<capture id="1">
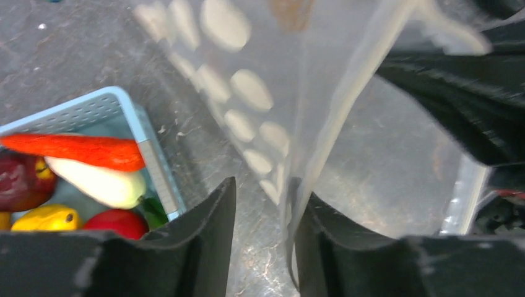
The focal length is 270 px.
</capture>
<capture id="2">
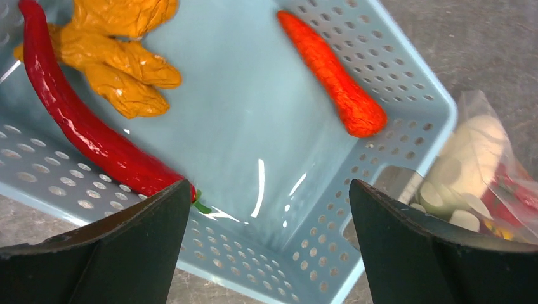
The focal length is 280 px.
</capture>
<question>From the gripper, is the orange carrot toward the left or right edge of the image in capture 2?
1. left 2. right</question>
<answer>2.</answer>
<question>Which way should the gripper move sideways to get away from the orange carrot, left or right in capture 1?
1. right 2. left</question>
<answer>1.</answer>
